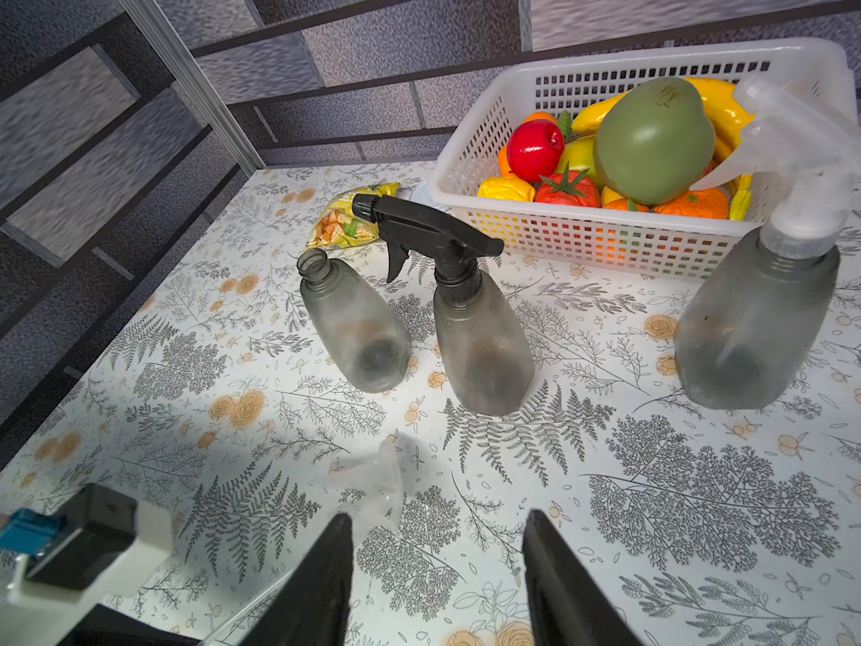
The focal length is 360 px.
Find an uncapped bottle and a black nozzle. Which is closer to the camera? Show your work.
Uncapped bottle: pixel (352, 324), depth ≈ 32.7 cm
Black nozzle: pixel (430, 232), depth ≈ 21.3 cm
Comparison: 21.3 < 32.7
Closer to the camera: black nozzle
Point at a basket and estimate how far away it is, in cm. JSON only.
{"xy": [611, 246], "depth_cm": 35.5}
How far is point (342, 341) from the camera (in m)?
0.337
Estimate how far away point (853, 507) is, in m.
0.244
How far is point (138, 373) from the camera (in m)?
0.534
